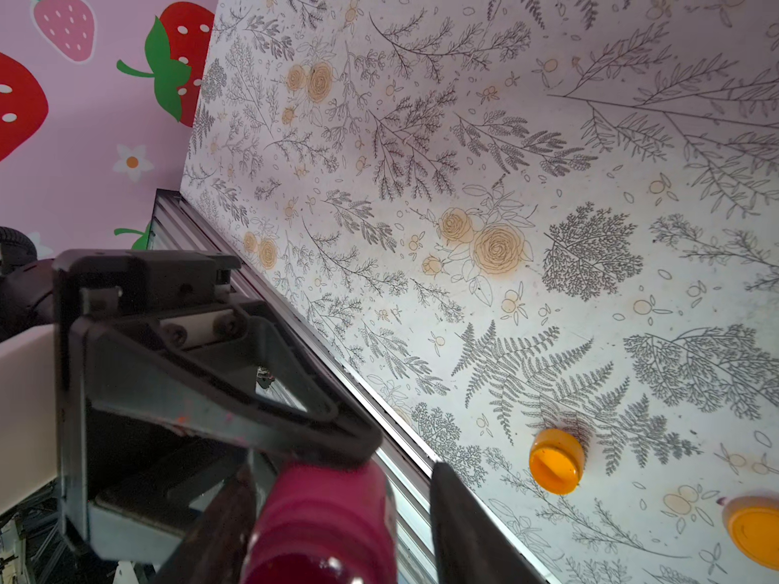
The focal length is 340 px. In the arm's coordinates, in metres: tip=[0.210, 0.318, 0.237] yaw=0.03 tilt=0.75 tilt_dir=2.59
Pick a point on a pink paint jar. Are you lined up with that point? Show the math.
Pink paint jar: at (324, 532)
Going straight down, the gripper lands at: (342, 486)
Gap right in the picture: about 0.011 m (as if seen from straight overhead; perspective puts the point's pixel left of the landing spot)
Gap up in the picture: about 0.006 m (as if seen from straight overhead; perspective puts the point's pixel below the landing spot)
Picture right, in the arm's axes = (cos(yaw), sin(yaw)) = (cos(0.03), sin(0.03)) = (1.000, 0.030)
Picture up, in the arm's axes = (-sin(yaw), cos(yaw)) = (-0.030, 1.000)
Move = gap right * picture right + gap up * picture up = 0.011 * (1.000, 0.030) + 0.006 * (-0.030, 1.000) = (0.011, 0.006) m
Goal = tip + move = (0.210, 0.318) + (0.011, 0.006) = (0.221, 0.324) m
Length of the move = sqrt(0.011^2 + 0.006^2) = 0.013 m
Lined up (within 0.02 m)? 0.013 < 0.02, so yes
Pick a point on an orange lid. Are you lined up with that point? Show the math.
Orange lid: at (557, 457)
Going straight down, the gripper lands at: (342, 486)
Gap right in the picture: about 0.036 m
Gap up in the picture: about -0.065 m (as if seen from straight overhead; perspective puts the point's pixel above the landing spot)
Picture right, in the arm's axes = (cos(yaw), sin(yaw)) = (cos(0.03), sin(0.03)) = (1.000, 0.030)
Picture up, in the arm's axes = (-sin(yaw), cos(yaw)) = (-0.030, 1.000)
Move = gap right * picture right + gap up * picture up = 0.036 * (1.000, 0.030) + (-0.065) * (-0.030, 1.000) = (0.038, -0.064) m
Goal = tip + move = (0.210, 0.318) + (0.038, -0.064) = (0.248, 0.254) m
Length of the move = sqrt(0.038^2 + (-0.064)^2) = 0.074 m
Lined up (within 0.02 m)? 0.074 >= 0.02, so no
